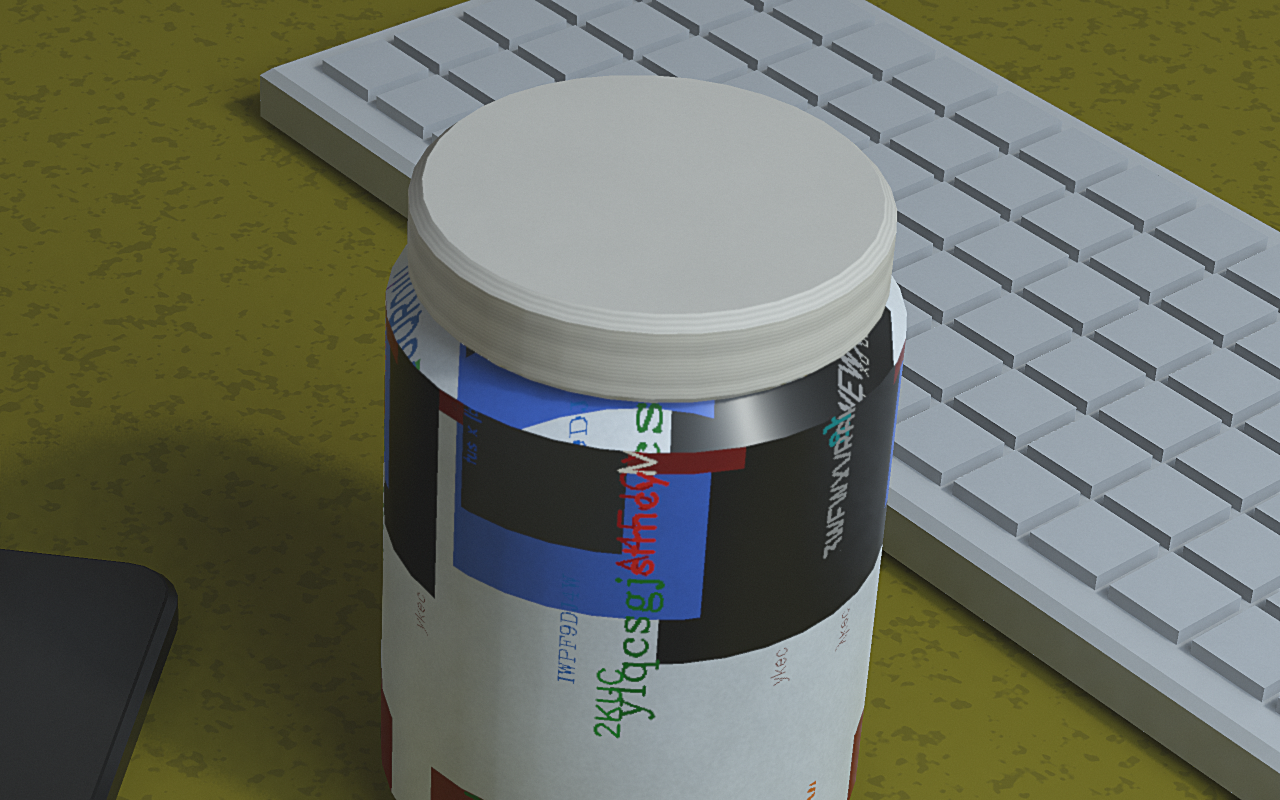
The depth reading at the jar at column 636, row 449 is 48.5 cm.
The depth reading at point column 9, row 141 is 72.8 cm.
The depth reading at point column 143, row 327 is 67.2 cm.
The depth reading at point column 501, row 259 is 48.8 cm.
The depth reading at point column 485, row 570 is 50.6 cm.
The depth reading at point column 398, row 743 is 54.5 cm.
